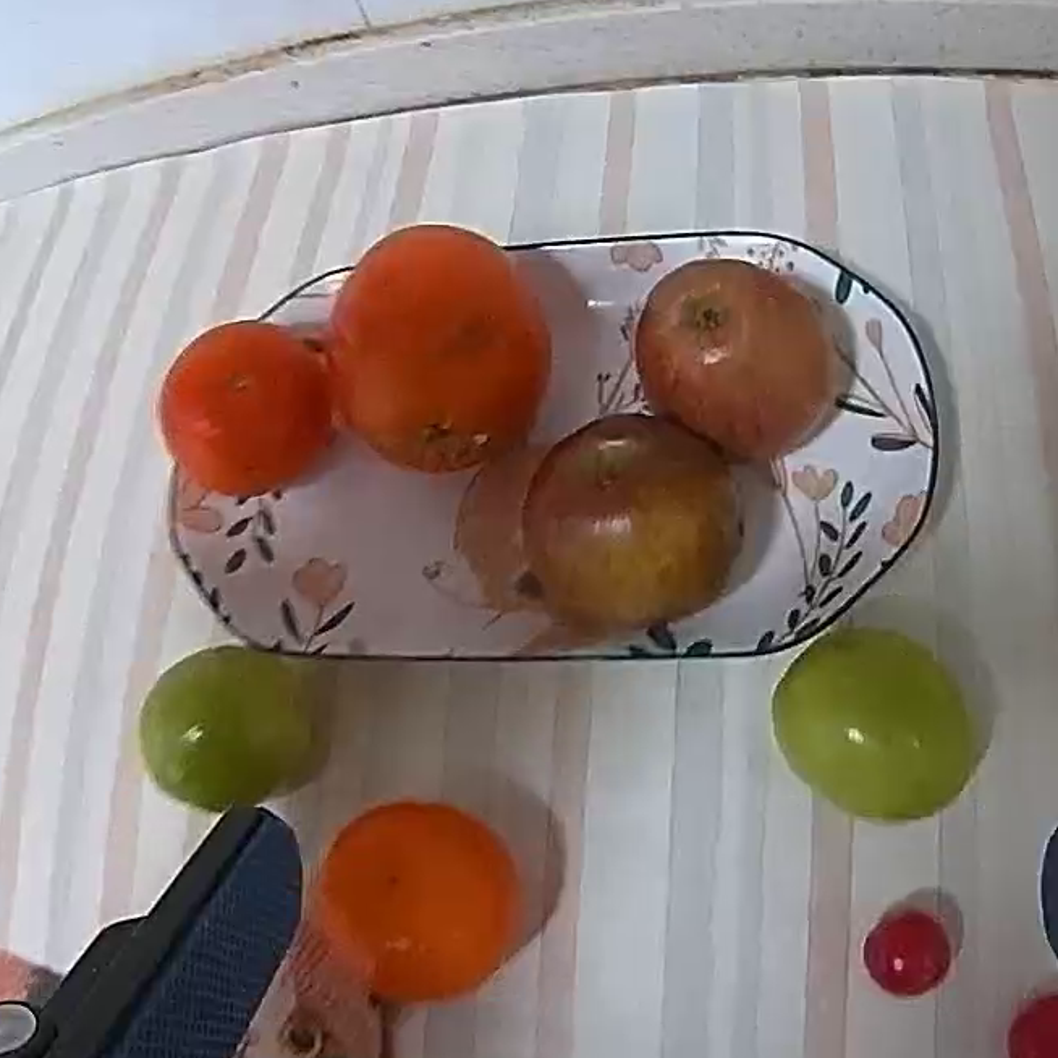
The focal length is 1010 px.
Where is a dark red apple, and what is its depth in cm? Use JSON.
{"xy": [733, 338], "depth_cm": 29.2}
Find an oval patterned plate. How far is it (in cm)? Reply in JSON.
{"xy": [355, 565], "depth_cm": 34.7}
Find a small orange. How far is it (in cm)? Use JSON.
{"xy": [418, 895], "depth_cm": 26.6}
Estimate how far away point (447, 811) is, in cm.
28.9
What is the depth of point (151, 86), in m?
0.419
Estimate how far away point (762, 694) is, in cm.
32.1
